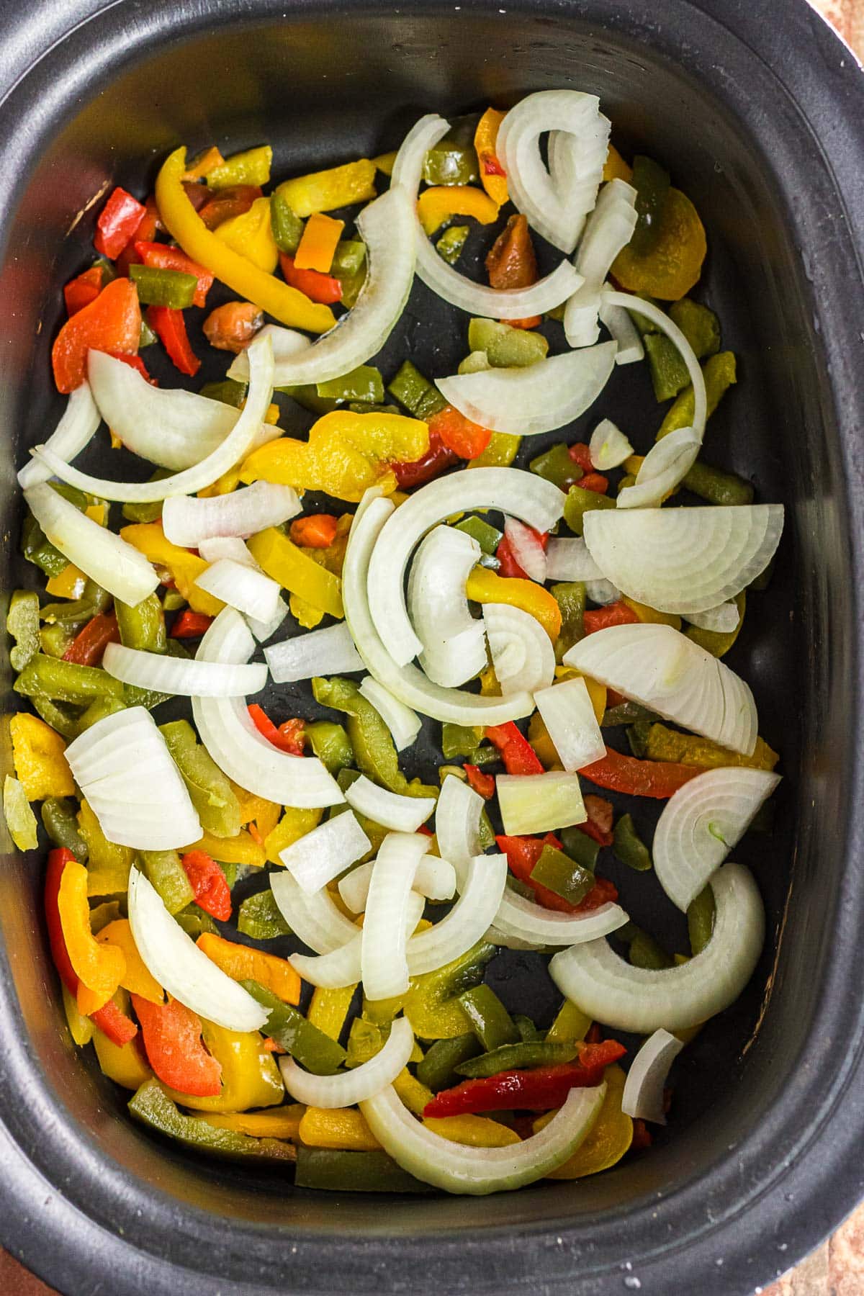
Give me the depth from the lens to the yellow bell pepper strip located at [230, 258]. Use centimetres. 48.3 centimetres.
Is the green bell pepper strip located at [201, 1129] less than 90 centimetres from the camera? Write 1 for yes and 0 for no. 1
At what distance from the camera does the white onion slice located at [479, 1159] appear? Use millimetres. 456 millimetres.
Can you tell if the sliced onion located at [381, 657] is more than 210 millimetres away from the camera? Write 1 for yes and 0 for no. 1
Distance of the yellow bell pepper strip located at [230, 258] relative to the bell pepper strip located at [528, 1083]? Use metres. 0.291 metres.
